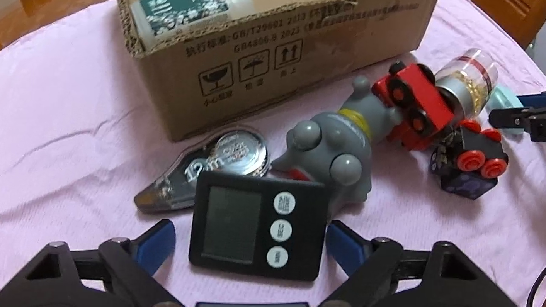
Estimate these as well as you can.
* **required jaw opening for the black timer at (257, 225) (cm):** 6.9
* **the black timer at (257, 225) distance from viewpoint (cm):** 14.3
